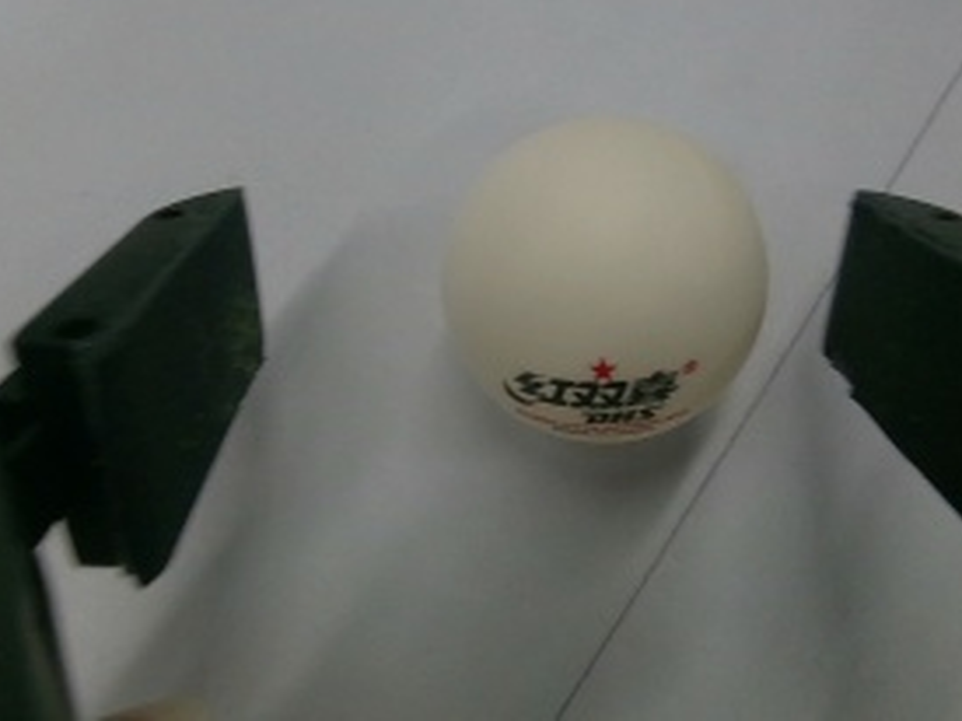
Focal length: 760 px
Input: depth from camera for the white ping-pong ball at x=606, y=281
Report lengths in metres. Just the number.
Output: 0.076
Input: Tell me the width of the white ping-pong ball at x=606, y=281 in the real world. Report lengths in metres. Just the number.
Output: 0.036
